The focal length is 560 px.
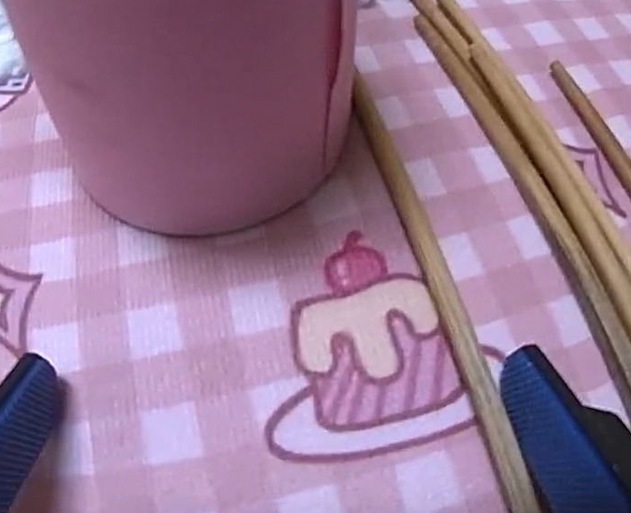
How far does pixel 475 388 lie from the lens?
11.6cm

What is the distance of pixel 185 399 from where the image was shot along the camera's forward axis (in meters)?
0.114

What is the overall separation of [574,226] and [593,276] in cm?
1.6

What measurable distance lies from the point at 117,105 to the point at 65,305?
53mm

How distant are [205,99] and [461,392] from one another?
80mm

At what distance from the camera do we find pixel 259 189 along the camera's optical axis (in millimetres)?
126

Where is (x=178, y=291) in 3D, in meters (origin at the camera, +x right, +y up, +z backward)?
(-0.031, -0.008, -0.127)

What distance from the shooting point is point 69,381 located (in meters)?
0.115

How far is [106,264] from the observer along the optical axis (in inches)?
5.11

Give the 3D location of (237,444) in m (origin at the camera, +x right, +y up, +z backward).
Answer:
(-0.015, -0.039, -0.110)

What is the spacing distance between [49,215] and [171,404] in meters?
0.062

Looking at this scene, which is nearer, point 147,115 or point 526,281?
point 147,115

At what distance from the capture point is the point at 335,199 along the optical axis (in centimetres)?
14.1

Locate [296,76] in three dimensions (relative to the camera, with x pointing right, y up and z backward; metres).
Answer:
(-0.003, 0.035, -0.104)

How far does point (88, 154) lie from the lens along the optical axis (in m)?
0.116

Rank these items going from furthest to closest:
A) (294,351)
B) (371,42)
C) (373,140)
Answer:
(371,42) > (373,140) > (294,351)

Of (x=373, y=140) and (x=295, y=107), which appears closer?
(x=295, y=107)

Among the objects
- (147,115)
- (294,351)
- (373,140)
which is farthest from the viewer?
(373,140)

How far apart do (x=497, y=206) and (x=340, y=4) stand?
70 mm

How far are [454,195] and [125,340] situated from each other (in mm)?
89

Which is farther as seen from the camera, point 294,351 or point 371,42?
point 371,42

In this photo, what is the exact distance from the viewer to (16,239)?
0.432 feet

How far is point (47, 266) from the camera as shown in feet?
0.421
